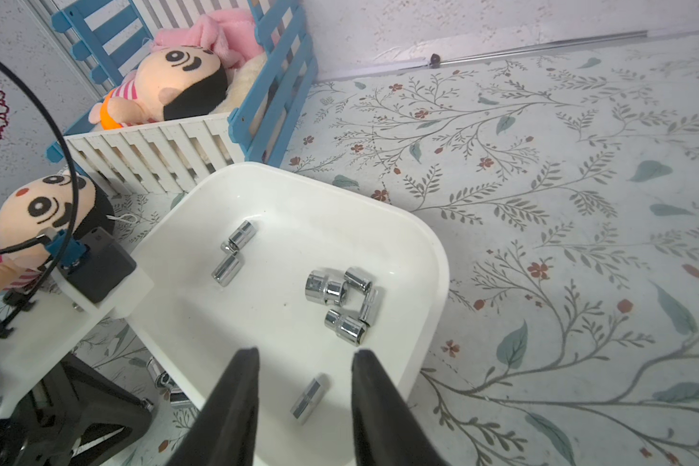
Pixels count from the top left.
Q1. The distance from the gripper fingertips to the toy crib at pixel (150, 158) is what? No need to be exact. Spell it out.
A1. thirty-eight centimetres

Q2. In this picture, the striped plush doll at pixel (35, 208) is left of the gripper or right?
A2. left

